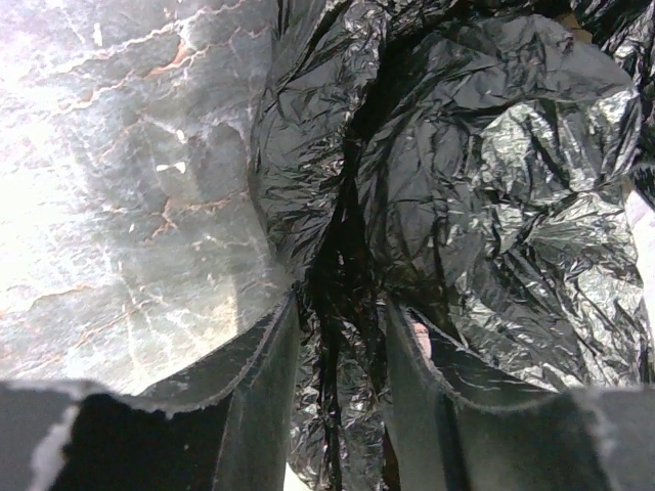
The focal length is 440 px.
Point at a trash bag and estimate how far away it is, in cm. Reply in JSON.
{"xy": [446, 130], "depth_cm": 12.8}
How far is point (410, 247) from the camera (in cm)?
12.9
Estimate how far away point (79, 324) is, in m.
0.141
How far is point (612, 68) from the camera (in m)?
0.134
